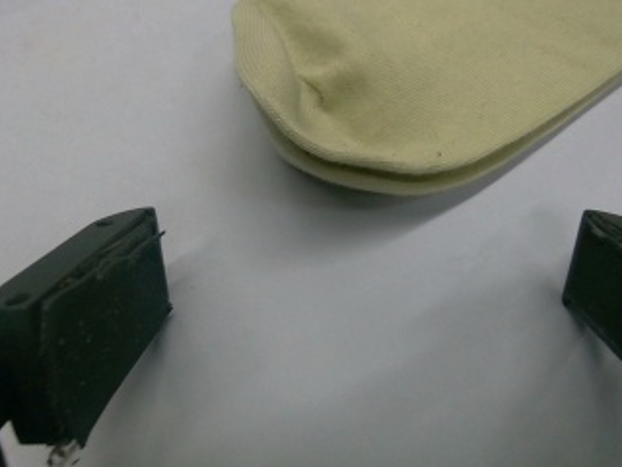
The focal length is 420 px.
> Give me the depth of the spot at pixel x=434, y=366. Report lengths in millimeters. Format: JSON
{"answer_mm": 89}
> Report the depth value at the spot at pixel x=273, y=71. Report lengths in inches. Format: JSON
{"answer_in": 3.5}
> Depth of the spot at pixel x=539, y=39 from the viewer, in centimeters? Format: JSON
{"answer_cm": 11.7}
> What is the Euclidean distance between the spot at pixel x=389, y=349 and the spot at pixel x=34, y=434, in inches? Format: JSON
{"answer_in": 2.5}
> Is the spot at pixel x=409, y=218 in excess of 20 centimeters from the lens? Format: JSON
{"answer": false}
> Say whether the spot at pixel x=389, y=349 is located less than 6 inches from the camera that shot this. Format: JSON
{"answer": true}
